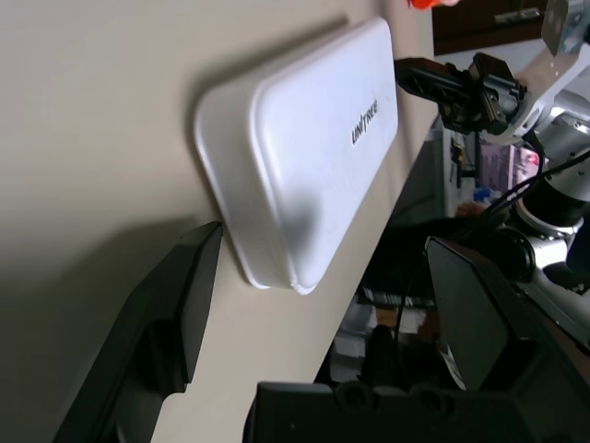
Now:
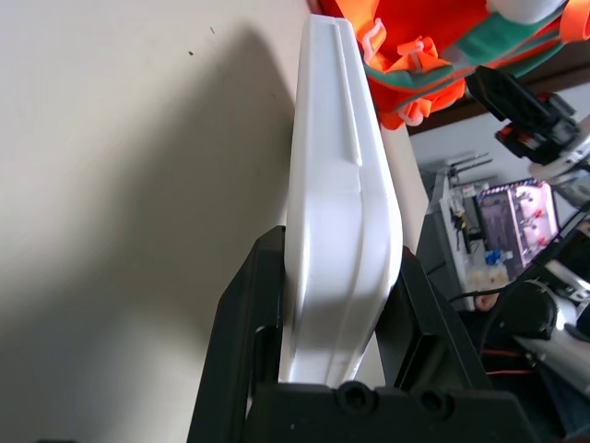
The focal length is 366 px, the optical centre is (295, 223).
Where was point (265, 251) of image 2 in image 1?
on the gripper
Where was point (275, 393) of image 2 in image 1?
on the gripper
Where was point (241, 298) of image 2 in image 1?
on the gripper
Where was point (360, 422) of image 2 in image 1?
on the gripper
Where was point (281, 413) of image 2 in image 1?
on the gripper
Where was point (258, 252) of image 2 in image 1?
on the gripper
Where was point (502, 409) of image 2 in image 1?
on the gripper
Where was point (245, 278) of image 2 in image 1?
on the gripper
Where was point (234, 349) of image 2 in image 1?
on the gripper
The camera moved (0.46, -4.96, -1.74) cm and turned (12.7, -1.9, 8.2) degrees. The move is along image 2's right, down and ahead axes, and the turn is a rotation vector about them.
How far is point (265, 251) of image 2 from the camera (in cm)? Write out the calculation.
Match in image 1: it moves with the camera, so can't triangulate
Estimated depth ≈ 10.5 cm
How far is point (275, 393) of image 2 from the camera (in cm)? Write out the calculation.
Match in image 1: it moves with the camera, so can't triangulate
Estimated depth ≈ 6.1 cm
